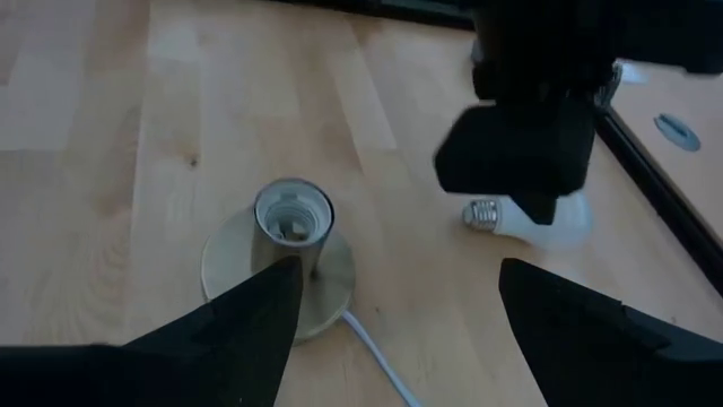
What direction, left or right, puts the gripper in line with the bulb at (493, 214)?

Right.

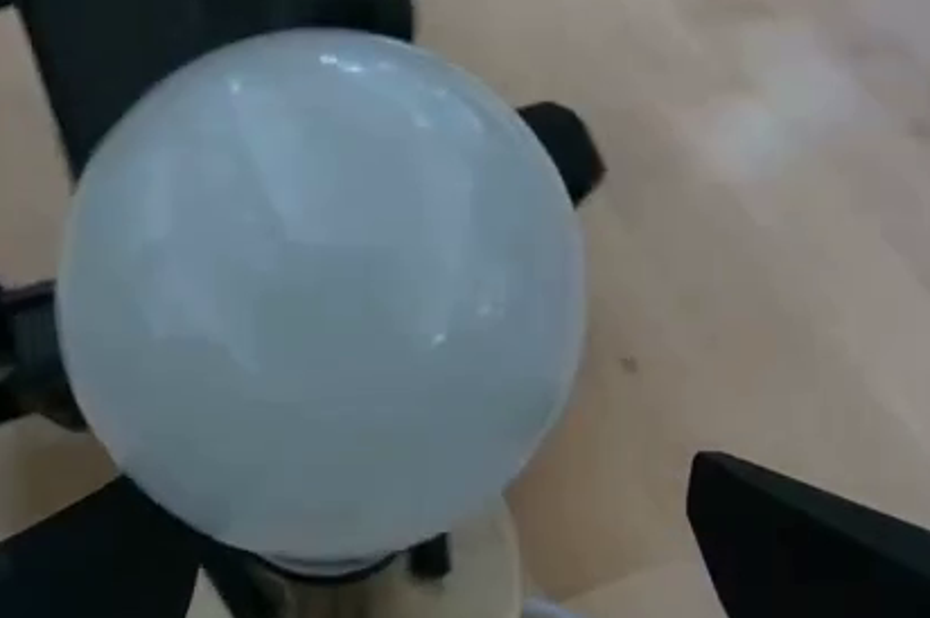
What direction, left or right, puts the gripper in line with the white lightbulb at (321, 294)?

Left.

